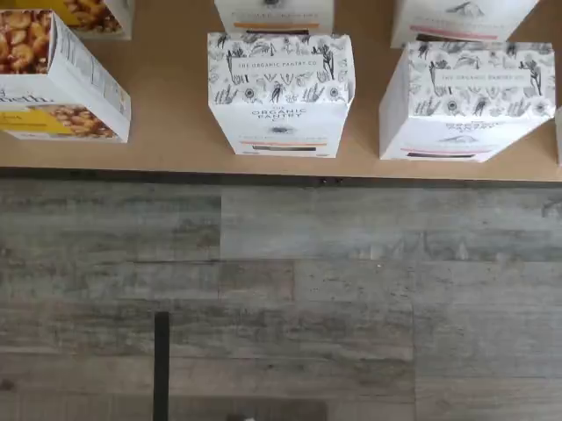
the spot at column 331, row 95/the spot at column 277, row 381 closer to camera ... The spot at column 331, row 95.
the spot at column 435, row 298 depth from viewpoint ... 0.667 m.
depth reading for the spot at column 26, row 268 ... 0.691 m.
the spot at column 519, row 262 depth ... 0.669 m.
